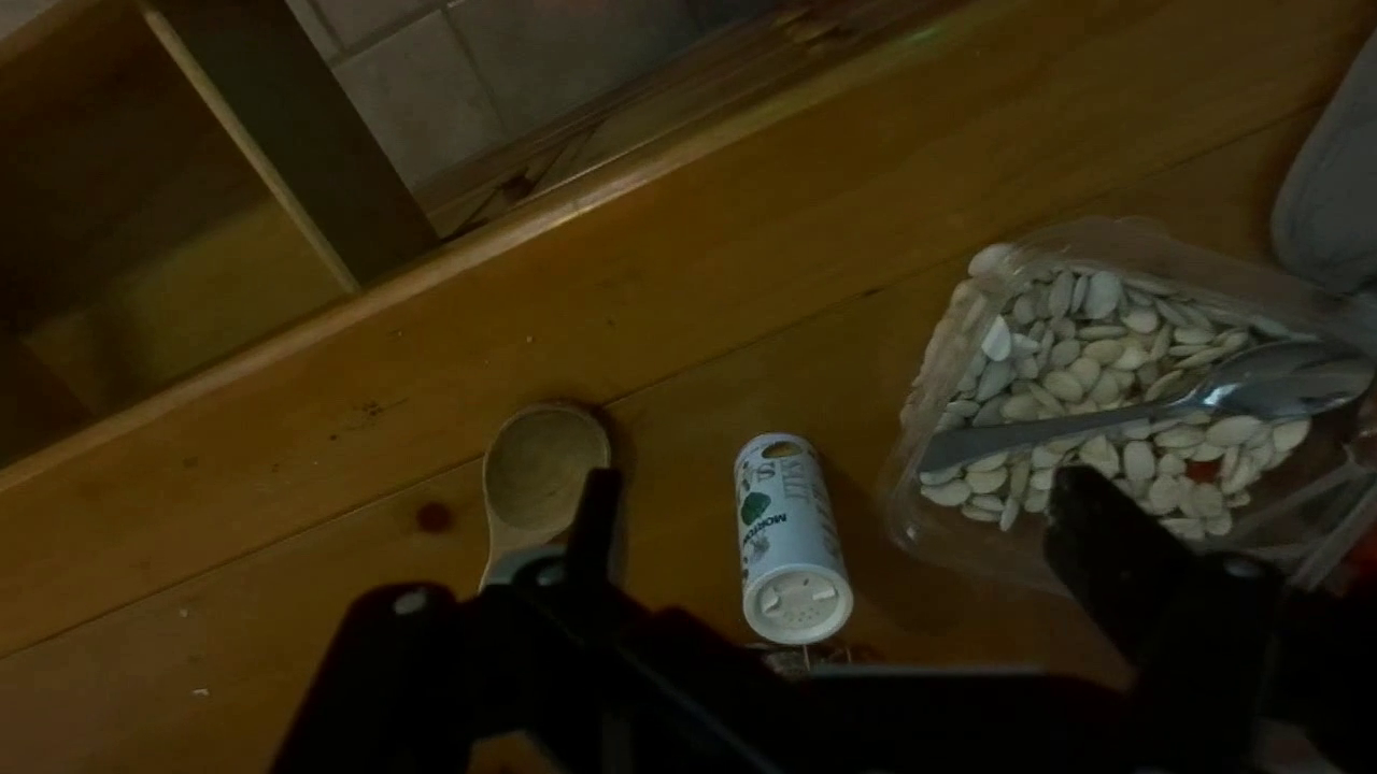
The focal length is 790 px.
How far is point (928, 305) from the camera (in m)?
0.34
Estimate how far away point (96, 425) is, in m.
0.38
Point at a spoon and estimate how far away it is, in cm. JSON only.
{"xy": [552, 444], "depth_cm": 36.7}
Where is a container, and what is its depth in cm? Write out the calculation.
Pixel: (796, 587)
Endpoints: (740, 550), (835, 527)
Apparent size = sqrt((835 - 740)^2 + (550 - 527)^2) = 98 px
Physical size ≈ 3.9 cm
Depth = focal length * physical size / apparent size = 790 * 3.9 / 98 = 31.4 cm
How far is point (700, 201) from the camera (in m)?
0.32
